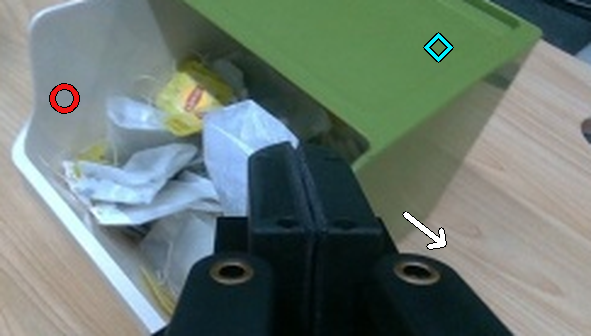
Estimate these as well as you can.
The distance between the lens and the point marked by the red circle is 233 millimeters.
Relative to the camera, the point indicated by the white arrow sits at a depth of 314 millimeters.
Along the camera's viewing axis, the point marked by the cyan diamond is 220 millimeters out.
